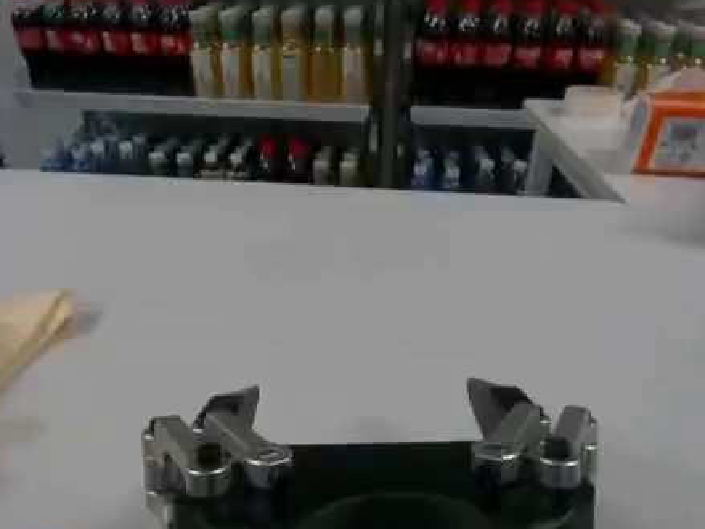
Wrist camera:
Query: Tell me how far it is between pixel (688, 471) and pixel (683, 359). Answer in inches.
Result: 4.1 in
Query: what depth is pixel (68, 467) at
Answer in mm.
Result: 250 mm
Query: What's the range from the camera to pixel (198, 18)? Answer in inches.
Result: 49.2 in
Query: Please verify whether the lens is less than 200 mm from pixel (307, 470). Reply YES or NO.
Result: YES
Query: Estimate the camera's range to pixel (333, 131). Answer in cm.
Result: 146.0 cm
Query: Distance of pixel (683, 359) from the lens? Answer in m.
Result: 0.341 m
